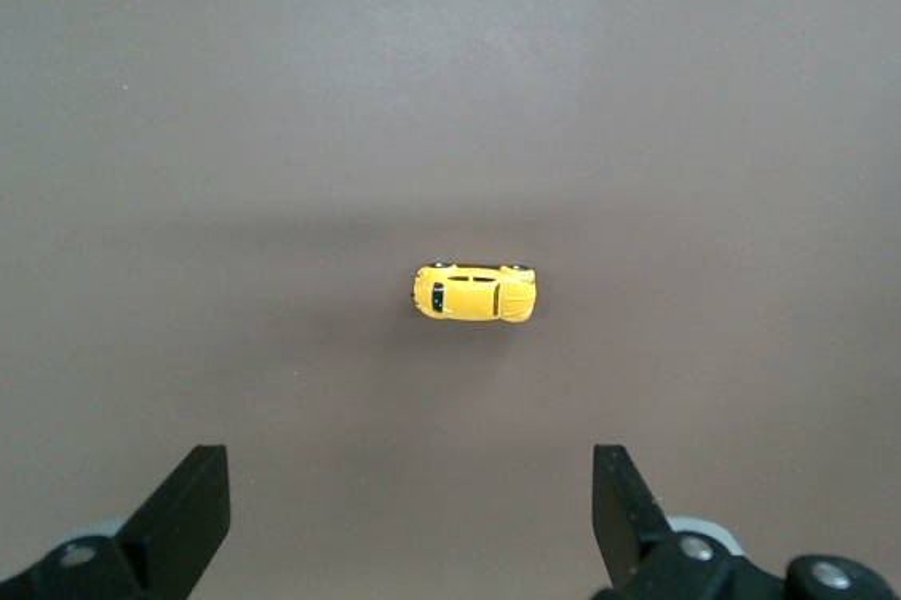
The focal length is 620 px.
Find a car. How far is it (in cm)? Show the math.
Location: (475, 294)
Edge pixels: (412, 290), (535, 295)
Apparent span = √((535 − 412)² + (295 − 290)²) = 123 px
Real span ≈ 10.5 cm
Distance = focal length × real span ÷ apparent span = 620 × 10.5 ÷ 123 = 52.9 cm
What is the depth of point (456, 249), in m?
0.547
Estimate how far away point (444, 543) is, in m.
0.596
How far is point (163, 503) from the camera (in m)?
0.120
